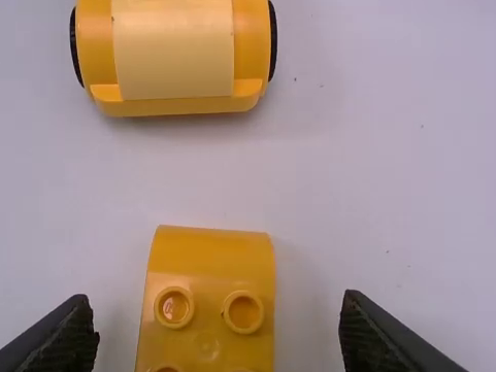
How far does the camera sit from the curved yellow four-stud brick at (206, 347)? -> 92 millimeters
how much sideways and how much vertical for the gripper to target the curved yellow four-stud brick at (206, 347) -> left by 2 millimeters; down by 4 millimeters
